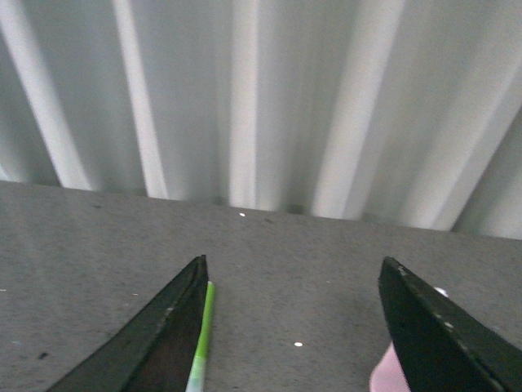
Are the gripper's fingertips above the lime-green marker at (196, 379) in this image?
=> Yes.
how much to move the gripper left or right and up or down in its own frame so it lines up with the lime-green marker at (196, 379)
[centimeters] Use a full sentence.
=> Aligning the claw with the lime-green marker at (196, 379) in the gripper's frame takes 7.2 cm left and 24.2 cm down.
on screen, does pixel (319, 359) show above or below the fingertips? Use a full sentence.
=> In the camera image, pixel (319, 359) is below the fingertips.
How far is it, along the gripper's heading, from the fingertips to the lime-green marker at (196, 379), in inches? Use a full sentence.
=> Moving straight along its axis, the tool tip reaches the level of the lime-green marker at (196, 379) after 4.4 in.
